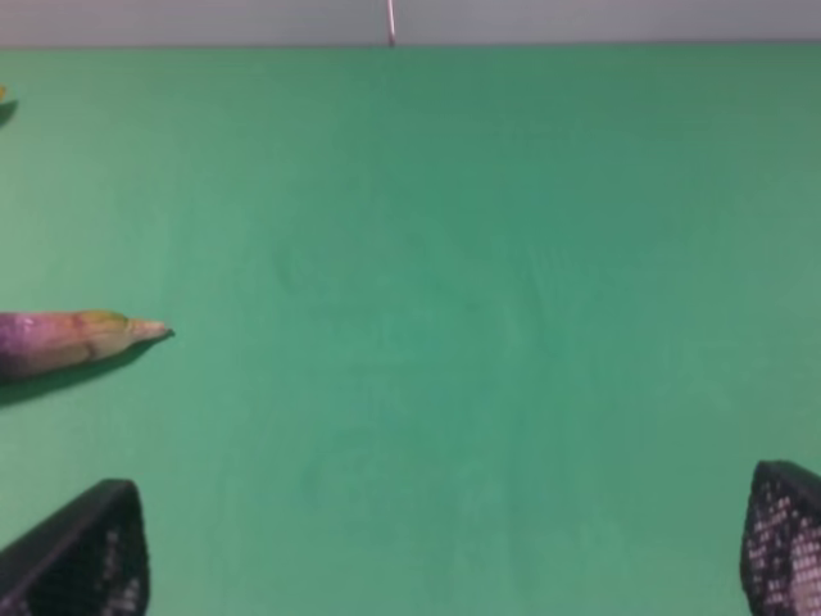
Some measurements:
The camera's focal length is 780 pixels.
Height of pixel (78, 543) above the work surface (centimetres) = 27.3
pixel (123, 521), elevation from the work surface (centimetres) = 26.5
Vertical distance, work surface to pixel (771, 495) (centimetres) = 26.0
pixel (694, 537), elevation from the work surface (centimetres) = 0.0
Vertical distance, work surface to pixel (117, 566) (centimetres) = 26.4
